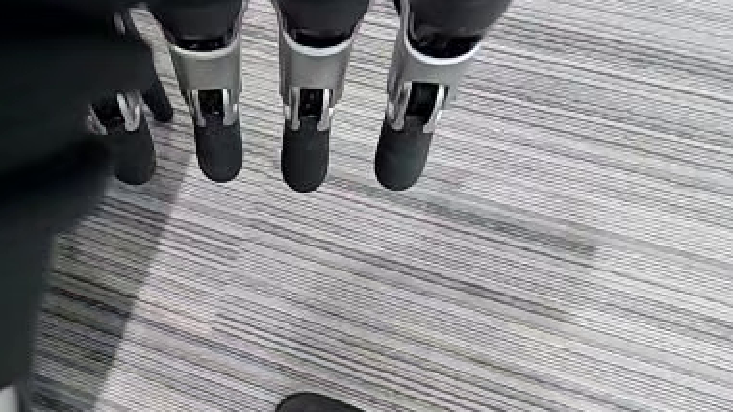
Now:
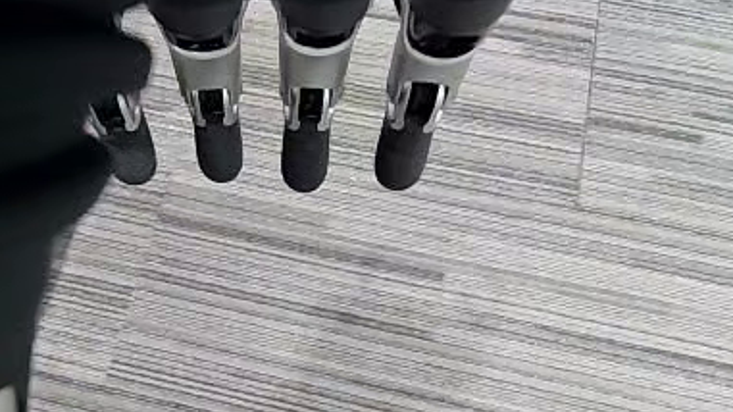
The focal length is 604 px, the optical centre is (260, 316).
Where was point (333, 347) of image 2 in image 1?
[456, 321]
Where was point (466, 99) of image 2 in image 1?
[643, 39]
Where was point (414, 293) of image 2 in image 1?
[557, 268]
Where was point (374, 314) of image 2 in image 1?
[506, 288]
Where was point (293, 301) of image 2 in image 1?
[415, 266]
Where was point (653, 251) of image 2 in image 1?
out of view
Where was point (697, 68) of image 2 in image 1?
out of view
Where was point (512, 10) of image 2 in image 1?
out of view
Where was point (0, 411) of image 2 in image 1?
on the gripper
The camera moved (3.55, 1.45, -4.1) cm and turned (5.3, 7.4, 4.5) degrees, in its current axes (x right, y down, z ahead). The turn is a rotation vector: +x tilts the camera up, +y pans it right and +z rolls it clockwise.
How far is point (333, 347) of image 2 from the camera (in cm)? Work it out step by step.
Match in image 1: (456, 321)
Lens distortion: small
Corrected for the turn = (456, 321) rotated by (-5.3, -7.4, -4.5) degrees = (375, 364)
Disparity in x = 375 − 333 = 42 px
Pixels from centre = 375 − 260 = 115 px
Depth = (focal length × move right − pixels from centre × move ahead) / disparity = (604 × 3.55 − 115 × (-4.1)) / 42 = (2144.2 − (-471.5)) / 42 = 2615.7 / 42 = 62.3 cm
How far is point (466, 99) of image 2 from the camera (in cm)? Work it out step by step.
Match in image 1: (643, 39)
Lens distortion: small
Corrected for the turn = (643, 39) rotated by (-5.3, -7.4, -4.5) degrees = (512, 96)
Disparity in x = 512 − 466 = 46 px
Pixels from centre = 512 − 260 = 252 px
Depth = (focal length × move right − pixels from centre × move ahead) / disparity = (604 × 3.55 − 252 × (-4.1)) / 46 = (2144.2 − (-1033.2)) / 46 = 3177.4 / 46 = 69.1 cm
